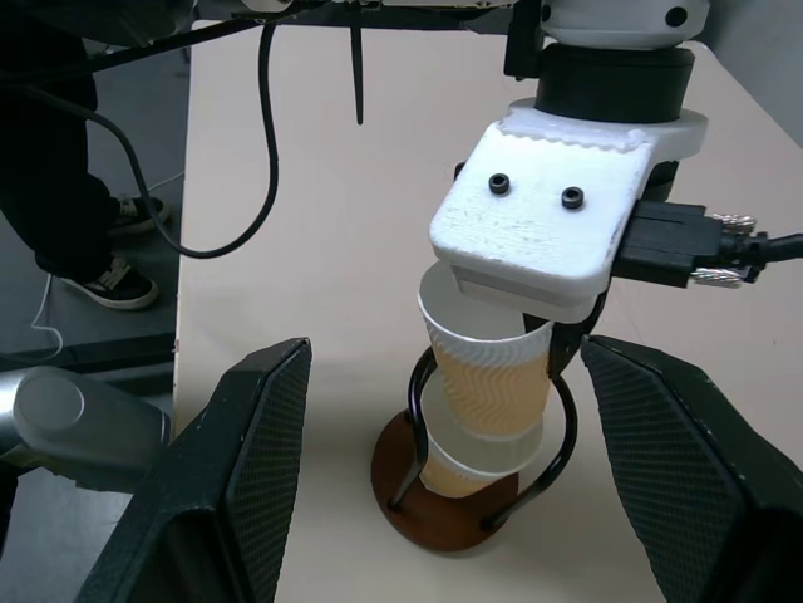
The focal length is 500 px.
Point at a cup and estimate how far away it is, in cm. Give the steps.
Position in the image: (492, 363)
Edges: (438, 361), (551, 328)
Apparent size = sqrt((551 - 438)^2 + (361 - 328)^2) = 118 px
Physical size: about 5.3 cm
Depth = focal length * physical size / apparent size = 500 * 5.3 / 118 = 22.5 cm
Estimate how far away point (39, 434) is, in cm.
41.1
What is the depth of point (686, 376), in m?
0.077
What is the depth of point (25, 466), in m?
0.421
